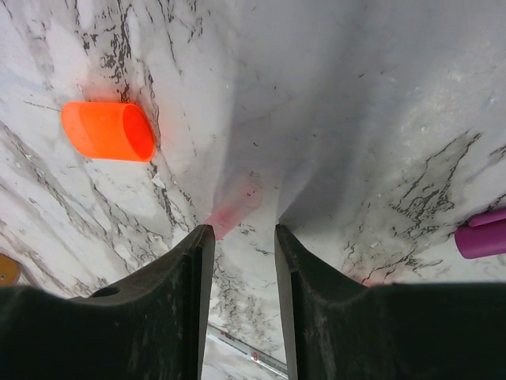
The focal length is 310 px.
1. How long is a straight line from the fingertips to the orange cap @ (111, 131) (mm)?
It measures 72 millimetres.
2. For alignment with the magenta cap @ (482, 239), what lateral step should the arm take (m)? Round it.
It's 0.08 metres to the right.
